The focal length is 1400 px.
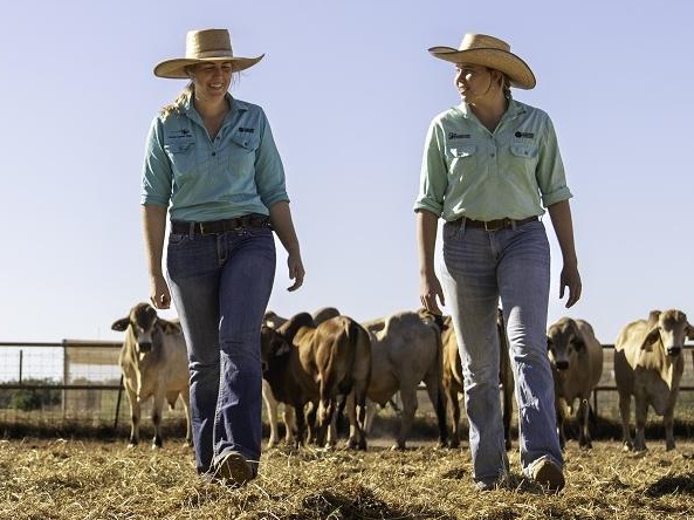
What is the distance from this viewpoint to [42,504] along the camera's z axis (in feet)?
21.7

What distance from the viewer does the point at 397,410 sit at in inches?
945

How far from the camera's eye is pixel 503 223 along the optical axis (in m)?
7.60

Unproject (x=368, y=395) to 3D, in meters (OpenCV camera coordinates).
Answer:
(0.32, 2.06, 21.39)

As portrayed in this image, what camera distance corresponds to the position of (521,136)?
7642 mm

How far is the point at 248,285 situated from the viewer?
7.24 meters

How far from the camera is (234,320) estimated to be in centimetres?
719

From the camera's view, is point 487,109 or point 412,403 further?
point 412,403

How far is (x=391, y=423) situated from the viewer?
83.3ft

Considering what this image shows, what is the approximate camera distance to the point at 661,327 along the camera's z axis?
18495 mm

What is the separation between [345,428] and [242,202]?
52.2 ft

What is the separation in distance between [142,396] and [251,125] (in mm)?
12174

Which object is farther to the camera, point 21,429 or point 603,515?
point 21,429

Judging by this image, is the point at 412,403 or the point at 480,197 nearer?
the point at 480,197

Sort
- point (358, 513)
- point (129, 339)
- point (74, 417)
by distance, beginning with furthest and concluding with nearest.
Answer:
point (74, 417) > point (129, 339) > point (358, 513)

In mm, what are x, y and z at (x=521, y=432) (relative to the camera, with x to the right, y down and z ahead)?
(918, 909, 7402)

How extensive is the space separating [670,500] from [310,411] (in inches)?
478

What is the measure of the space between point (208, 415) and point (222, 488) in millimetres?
908

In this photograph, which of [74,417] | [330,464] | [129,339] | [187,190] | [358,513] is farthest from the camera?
[74,417]

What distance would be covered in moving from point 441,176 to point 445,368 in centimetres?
1142

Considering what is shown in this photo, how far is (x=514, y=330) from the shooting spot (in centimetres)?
746

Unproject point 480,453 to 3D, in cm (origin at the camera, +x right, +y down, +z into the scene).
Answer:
(72, 105, 762)

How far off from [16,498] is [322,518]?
1.79m
